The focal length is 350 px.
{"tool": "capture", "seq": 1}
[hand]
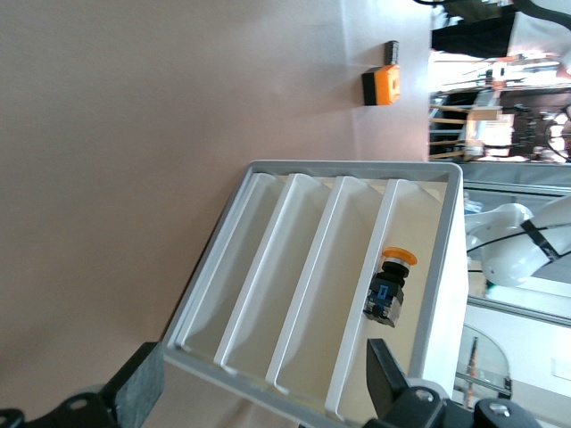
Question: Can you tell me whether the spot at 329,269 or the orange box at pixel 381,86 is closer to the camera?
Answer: The spot at 329,269

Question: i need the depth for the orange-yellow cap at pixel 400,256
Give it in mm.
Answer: 372 mm

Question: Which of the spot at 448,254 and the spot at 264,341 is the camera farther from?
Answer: The spot at 264,341

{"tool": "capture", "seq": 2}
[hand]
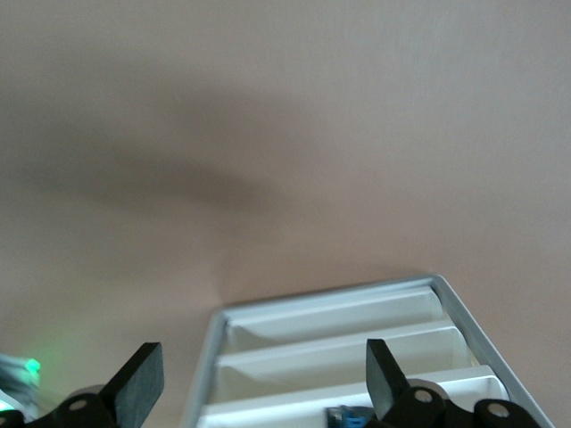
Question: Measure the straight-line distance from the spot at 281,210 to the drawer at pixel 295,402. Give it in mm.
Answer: 193 mm

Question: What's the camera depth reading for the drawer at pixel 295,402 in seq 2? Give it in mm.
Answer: 300 mm

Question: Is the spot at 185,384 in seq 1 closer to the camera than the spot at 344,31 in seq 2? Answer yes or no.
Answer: No

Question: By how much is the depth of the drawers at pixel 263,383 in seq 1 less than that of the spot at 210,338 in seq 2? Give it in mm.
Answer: 54 mm

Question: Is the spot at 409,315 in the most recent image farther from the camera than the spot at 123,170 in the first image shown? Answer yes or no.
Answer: Yes

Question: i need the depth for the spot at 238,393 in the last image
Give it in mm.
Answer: 367 mm

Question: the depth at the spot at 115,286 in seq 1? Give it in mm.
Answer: 359 mm

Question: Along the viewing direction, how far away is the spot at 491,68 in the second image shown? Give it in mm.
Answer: 325 mm

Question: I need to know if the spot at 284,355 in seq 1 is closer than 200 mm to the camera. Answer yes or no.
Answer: No

